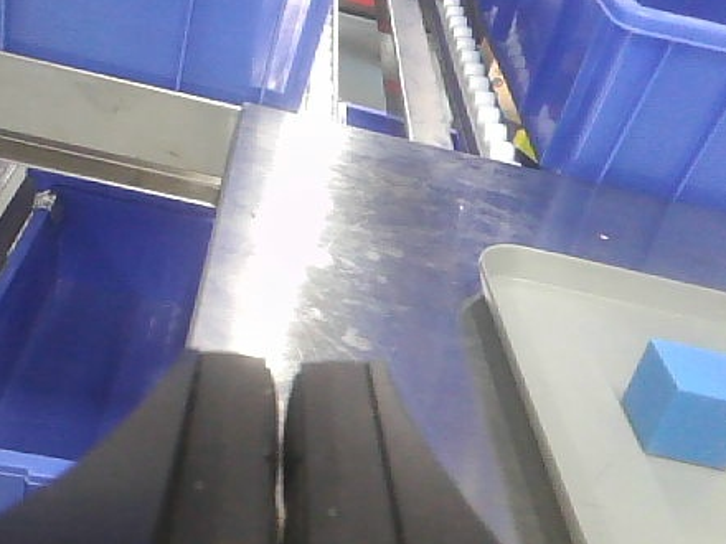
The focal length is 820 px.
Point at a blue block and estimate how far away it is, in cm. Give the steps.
Position in the image: (690, 403)
Edge pixels: (679, 459), (705, 350)
Size in the image = √((705 − 679)² + (459 − 350)²) = 112 px
Real size ≈ 4.5 cm
Distance = focal length × real size ÷ size in the image = 820 × 4.5 ÷ 112 = 32.9 cm
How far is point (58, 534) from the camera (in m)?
0.071
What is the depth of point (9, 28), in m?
0.587
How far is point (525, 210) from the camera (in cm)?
53.8
